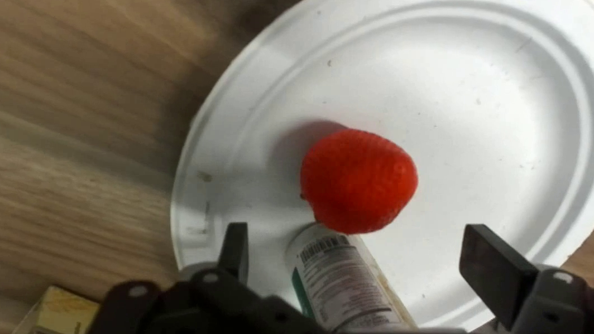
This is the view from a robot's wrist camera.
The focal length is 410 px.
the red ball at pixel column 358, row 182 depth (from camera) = 15.2 centimetres
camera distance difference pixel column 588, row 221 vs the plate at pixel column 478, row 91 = 3.3 centimetres
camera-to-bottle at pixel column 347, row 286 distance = 16.7 centimetres
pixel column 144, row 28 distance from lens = 14.7 centimetres
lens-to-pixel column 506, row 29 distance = 16.6 centimetres
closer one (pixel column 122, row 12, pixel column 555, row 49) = pixel column 122, row 12
